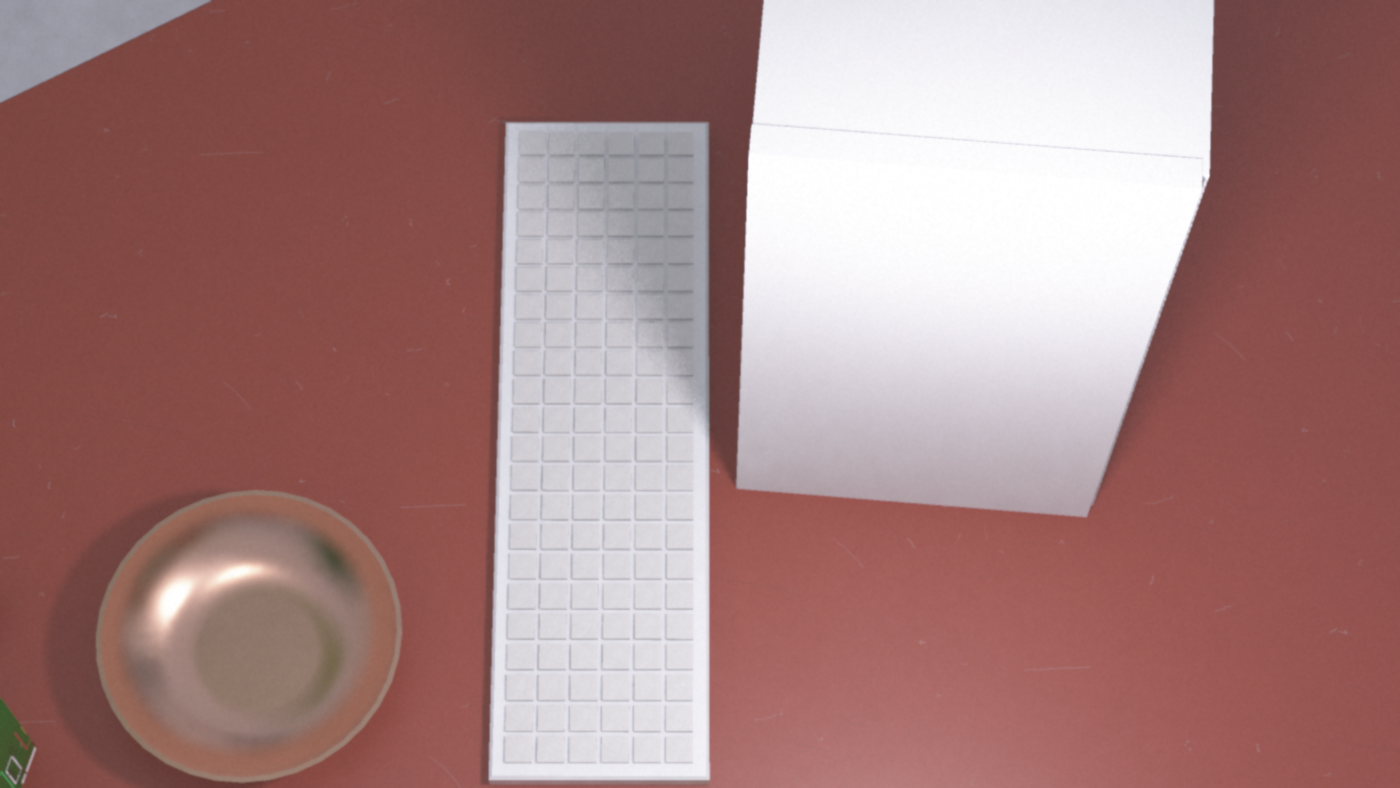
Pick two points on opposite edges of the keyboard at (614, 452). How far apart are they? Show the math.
Real size ≈ 13.0 cm
Edge pixels: (497, 452), (708, 452)
Size in the image = 708 - 497 = 211 px
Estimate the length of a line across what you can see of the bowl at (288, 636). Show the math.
Real size ≈ 18.0 cm
Edge pixels: (96, 636), (401, 636)
Size in the image = 401 - 96 = 305 px
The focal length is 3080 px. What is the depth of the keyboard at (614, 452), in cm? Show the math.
Depth = focal length * real size / size in the image = 3080 * 13.0 / 211 = 189.8 cm
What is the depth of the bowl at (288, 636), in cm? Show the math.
Depth = focal length * real size / size in the image = 3080 * 18.0 / 305 = 181.8 cm
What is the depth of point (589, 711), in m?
1.828
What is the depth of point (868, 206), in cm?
151.6
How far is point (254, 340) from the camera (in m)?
1.936
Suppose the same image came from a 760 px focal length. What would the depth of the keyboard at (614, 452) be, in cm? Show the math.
Depth = focal length * real size / size in the image = 760 * 13.0 / 211 = 46.8 cm
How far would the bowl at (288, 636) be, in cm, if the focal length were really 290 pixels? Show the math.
Depth = focal length * real size / size in the image = 290 * 18.0 / 305 = 17.1 cm
